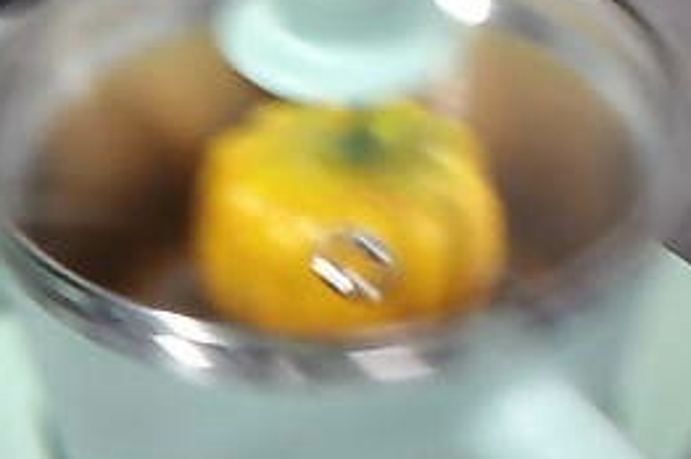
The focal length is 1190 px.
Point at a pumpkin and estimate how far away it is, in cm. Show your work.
Pixel: (344, 220)
Edges: (196, 218), (502, 218)
Size in the image = 502 - 196 = 306 px
Actual size ≈ 8.1 cm
Distance = focal length · actual size / size in the image = 1190 · 8.1 / 306 = 31.5 cm
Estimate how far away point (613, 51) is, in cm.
28.7
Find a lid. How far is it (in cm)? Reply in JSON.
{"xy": [497, 56], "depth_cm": 31.4}
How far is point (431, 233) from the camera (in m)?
0.301
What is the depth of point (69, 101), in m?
0.292
